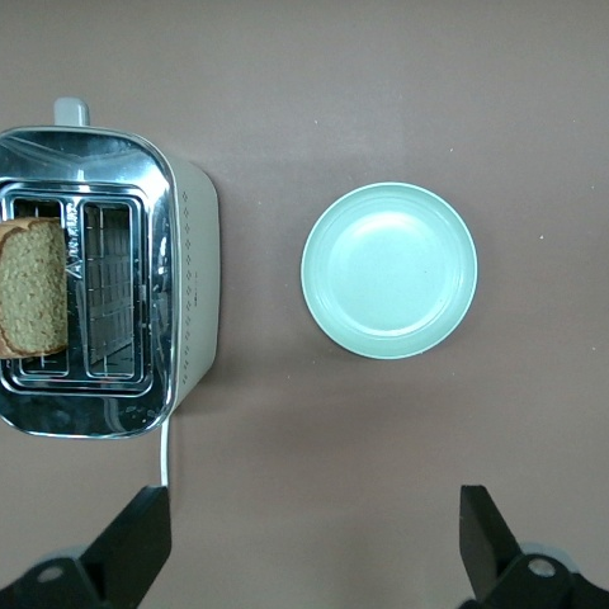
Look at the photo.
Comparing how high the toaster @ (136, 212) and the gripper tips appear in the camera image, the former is higher.
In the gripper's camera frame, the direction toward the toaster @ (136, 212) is up.
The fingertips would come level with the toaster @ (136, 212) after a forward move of 0.226 meters.
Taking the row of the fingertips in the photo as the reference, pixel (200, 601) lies below it.
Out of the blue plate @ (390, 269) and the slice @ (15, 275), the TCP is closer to the slice.
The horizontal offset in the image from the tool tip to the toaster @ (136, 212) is 0.154 meters to the left.
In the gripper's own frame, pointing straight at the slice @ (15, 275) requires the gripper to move up.
